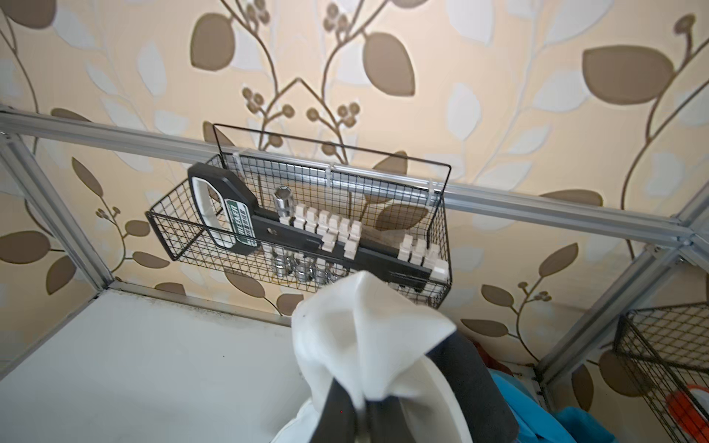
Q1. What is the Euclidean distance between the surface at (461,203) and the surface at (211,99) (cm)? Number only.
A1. 41.9

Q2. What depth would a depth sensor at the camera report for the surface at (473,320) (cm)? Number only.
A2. 55.9

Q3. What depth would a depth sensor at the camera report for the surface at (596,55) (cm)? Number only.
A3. 28.5

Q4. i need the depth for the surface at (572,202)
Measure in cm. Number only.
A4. 38.0

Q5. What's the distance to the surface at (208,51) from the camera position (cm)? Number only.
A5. 34.8

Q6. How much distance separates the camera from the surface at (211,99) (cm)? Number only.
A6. 38.5

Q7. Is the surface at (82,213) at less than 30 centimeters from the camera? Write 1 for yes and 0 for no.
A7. 0

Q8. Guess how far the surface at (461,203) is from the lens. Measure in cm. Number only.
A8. 39.5

